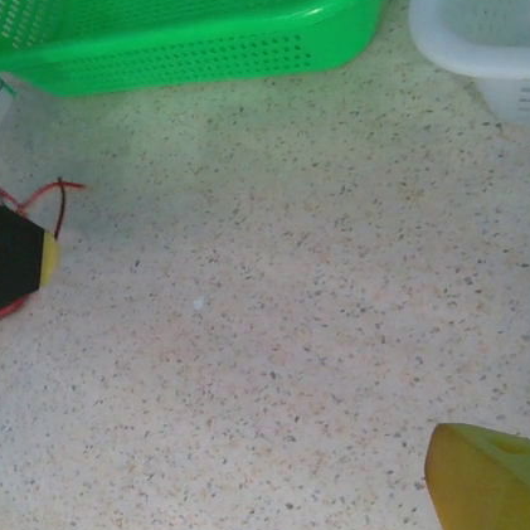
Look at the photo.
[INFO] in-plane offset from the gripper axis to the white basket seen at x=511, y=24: right by 181 mm, then up by 74 mm
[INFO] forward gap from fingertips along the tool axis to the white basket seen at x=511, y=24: 249 mm
